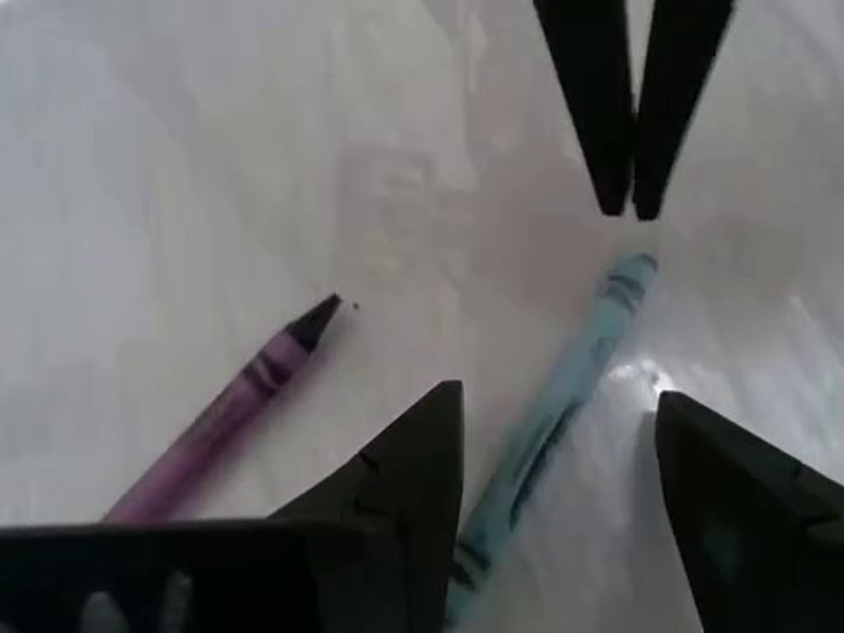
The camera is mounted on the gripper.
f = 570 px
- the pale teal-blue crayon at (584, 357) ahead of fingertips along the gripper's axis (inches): 0.7
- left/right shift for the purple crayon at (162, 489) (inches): left: 3.1
